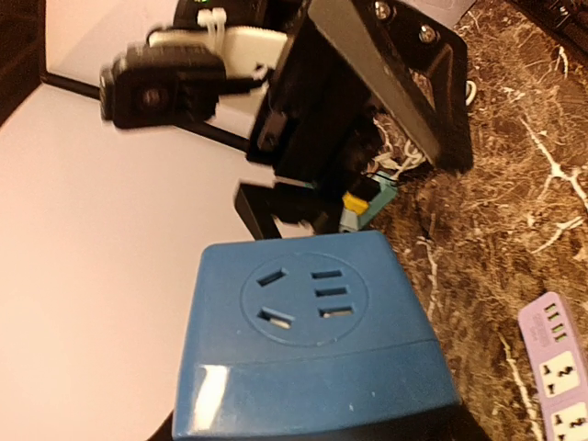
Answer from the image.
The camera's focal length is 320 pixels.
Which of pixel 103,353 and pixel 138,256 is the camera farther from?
Pixel 138,256.
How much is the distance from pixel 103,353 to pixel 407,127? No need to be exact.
About 65 cm.
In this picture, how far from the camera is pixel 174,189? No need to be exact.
About 77 cm.
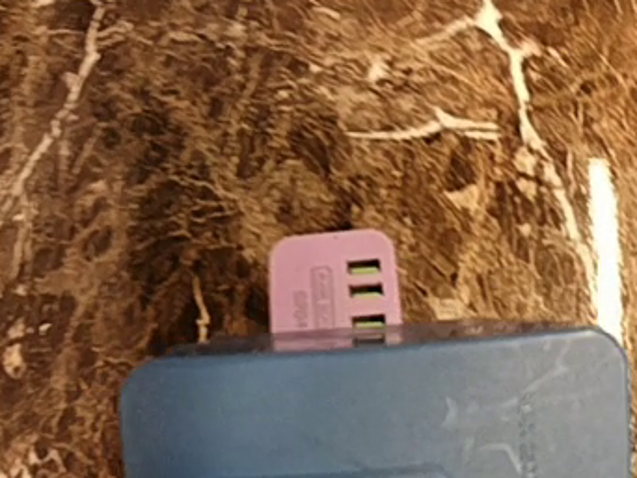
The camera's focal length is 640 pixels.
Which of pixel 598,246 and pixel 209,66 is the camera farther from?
Pixel 209,66.
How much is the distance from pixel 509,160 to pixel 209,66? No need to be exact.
About 16 cm.
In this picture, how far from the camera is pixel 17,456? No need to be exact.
About 26 cm.
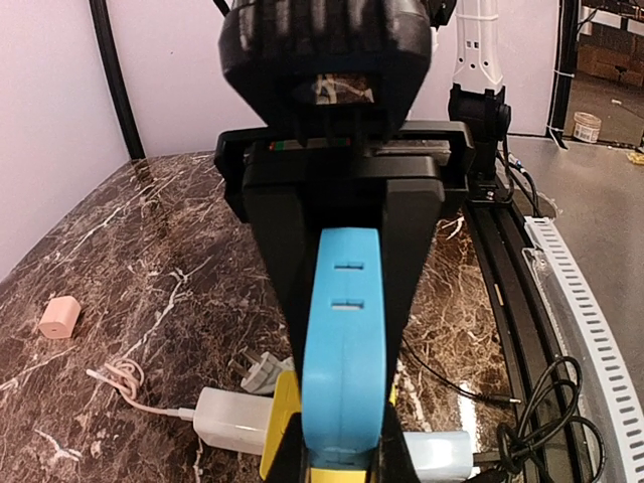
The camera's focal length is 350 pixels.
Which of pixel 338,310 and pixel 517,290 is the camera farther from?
Pixel 517,290.
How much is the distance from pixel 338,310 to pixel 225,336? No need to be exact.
About 26 cm.
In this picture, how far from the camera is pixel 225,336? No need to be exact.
About 31 cm.
